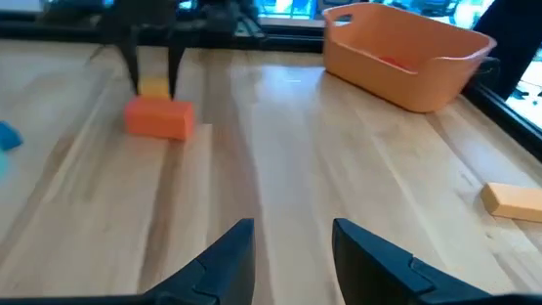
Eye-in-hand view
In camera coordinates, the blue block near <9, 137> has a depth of 28.4 centimetres.
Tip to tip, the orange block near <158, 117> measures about 6.6 centimetres.
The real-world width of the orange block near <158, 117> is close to 3.8 centimetres.
